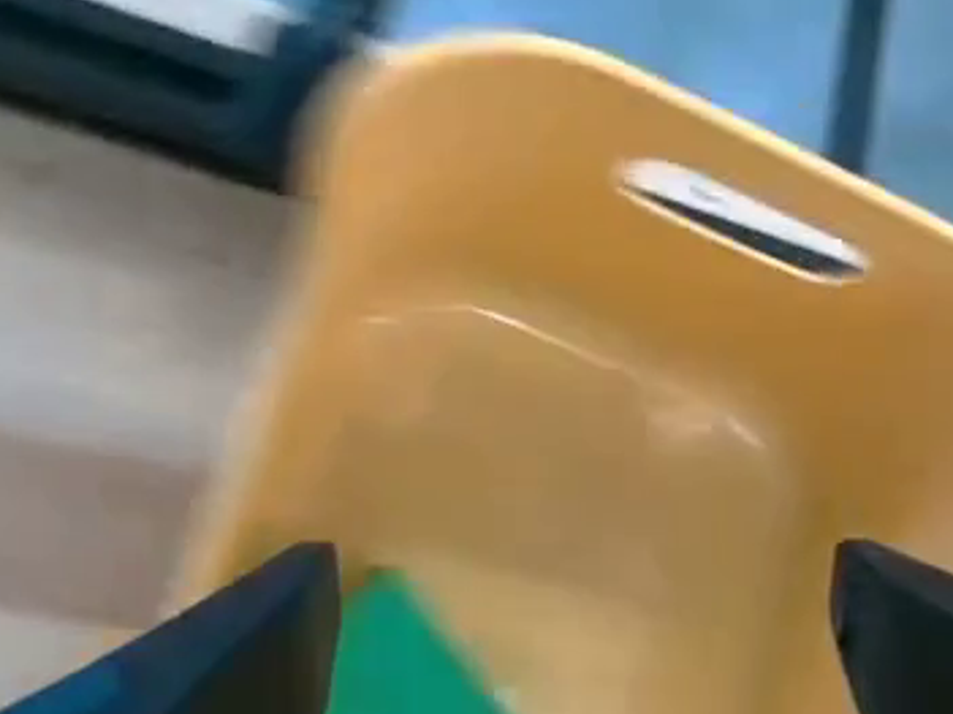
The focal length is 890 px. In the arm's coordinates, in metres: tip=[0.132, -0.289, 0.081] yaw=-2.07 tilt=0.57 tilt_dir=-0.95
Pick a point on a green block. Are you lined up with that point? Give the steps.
Green block: at (427, 709)
Spot straight below the gripper: (453, 569)
Offset right in the image ≈ -0.010 m
Offset up in the image ≈ -0.026 m
Image right, in the arm's axes = (cos(yaw), sin(yaw)) = (cos(-2.07), sin(-2.07)) = (-0.479, -0.878)
Image up, in the arm's axes = (-sin(yaw), cos(yaw)) = (0.878, -0.479)
Move = offset right · image right + offset up · image up = -0.010 · (-0.479, -0.878) + (-0.026) · (0.878, -0.479) = (-0.018, 0.021) m
Target = tip + move = (0.132, -0.289) + (-0.018, 0.021) = (0.114, -0.268) m
Length of the move = √((-0.018)² + 0.021²) = 0.028 m
Lined up (within 0.02 m)? 0.028 ≥ 0.02, so no
